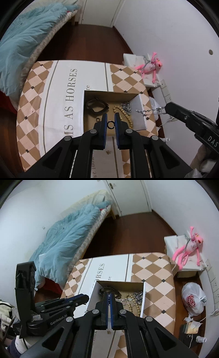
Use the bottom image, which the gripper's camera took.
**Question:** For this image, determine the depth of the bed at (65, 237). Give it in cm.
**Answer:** 63.3 centimeters

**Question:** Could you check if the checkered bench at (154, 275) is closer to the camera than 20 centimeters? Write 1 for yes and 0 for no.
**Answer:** 0

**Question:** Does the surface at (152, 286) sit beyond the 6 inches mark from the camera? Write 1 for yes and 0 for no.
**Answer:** 1

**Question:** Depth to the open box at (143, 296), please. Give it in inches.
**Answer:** 8.5 inches

